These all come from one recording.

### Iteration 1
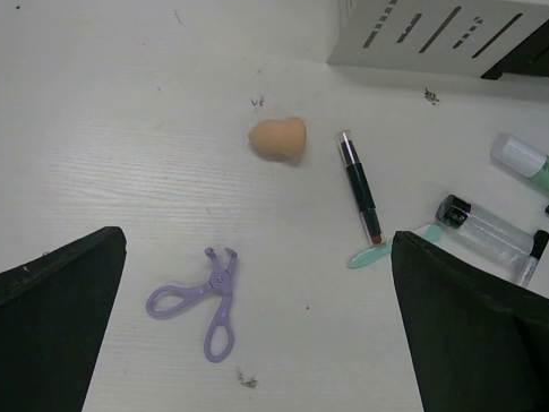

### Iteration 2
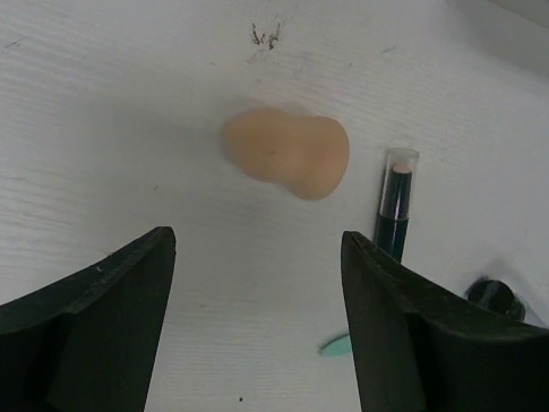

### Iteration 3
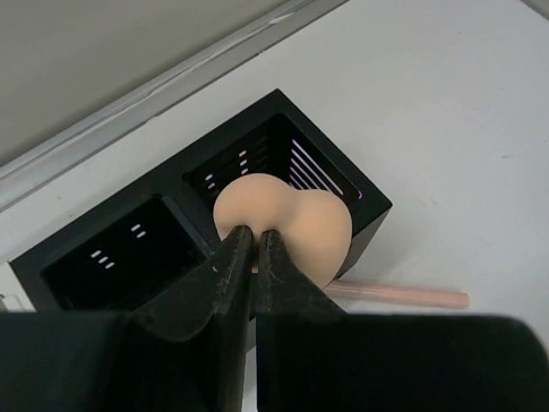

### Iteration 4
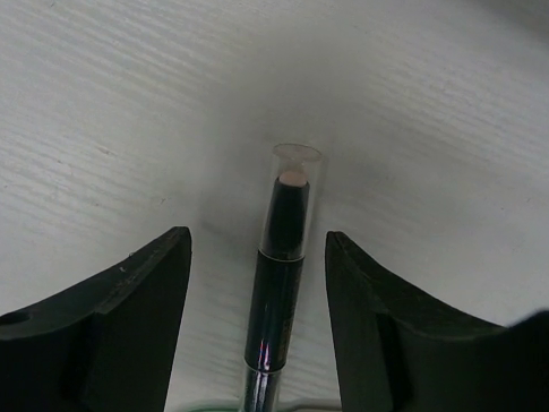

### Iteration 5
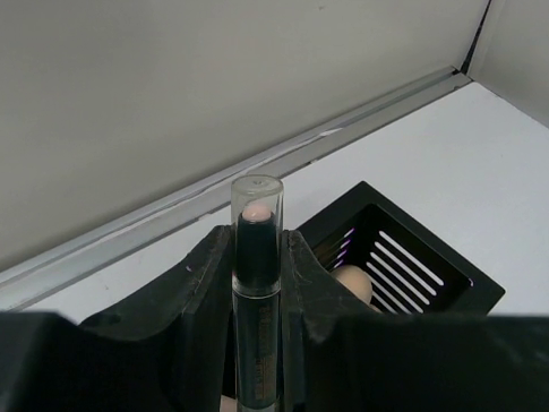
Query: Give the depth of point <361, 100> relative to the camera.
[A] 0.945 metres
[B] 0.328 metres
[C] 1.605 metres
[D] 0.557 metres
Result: D
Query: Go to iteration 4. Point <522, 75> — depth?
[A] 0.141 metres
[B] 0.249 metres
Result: A
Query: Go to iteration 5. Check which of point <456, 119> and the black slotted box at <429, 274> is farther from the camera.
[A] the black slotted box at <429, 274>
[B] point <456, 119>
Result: B
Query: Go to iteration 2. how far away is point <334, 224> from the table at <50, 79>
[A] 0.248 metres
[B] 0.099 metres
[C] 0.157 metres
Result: C
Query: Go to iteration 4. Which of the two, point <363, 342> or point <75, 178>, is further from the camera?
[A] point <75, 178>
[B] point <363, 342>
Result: A
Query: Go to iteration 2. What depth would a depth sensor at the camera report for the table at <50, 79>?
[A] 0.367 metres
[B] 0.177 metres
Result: B
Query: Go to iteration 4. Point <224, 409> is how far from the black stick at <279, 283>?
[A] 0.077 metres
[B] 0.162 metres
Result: A
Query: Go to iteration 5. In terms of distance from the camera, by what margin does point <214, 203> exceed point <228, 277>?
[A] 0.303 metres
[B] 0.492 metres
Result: A
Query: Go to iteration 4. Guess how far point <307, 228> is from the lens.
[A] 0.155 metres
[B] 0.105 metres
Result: A
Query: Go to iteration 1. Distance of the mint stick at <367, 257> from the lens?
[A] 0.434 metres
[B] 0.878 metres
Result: A
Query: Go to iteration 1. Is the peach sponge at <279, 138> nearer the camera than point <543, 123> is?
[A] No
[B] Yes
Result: B
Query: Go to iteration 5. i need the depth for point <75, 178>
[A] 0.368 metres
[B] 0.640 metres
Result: A
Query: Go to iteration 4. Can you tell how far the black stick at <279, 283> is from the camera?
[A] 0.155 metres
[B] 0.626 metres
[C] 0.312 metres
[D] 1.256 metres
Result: A
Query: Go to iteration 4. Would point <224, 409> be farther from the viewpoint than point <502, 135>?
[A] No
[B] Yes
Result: B
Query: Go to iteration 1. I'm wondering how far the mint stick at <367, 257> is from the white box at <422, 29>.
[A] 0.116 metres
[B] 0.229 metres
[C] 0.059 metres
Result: B
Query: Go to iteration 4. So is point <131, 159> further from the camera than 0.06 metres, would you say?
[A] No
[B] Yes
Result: B
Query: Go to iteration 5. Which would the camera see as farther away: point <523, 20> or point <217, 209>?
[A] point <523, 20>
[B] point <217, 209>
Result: A
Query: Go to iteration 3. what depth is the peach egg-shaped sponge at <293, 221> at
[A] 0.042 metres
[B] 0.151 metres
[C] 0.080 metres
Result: B
